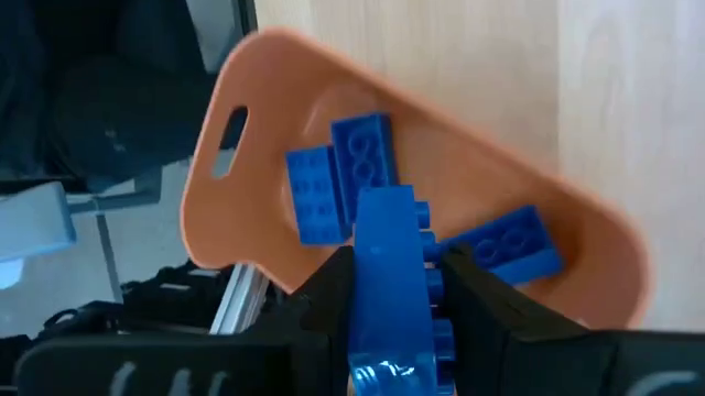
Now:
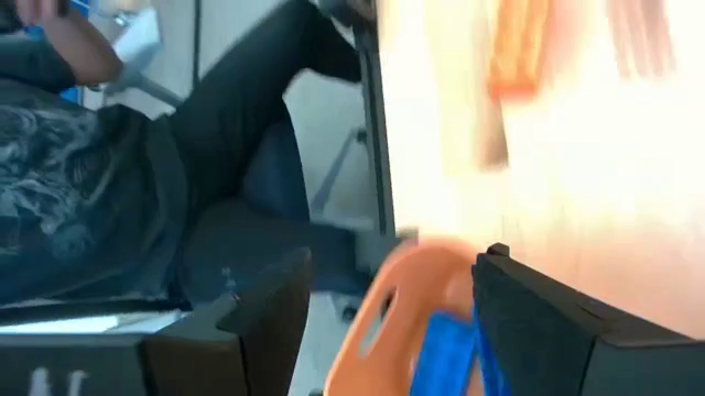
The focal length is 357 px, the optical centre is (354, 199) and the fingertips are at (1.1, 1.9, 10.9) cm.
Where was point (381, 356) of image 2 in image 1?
[242, 178]
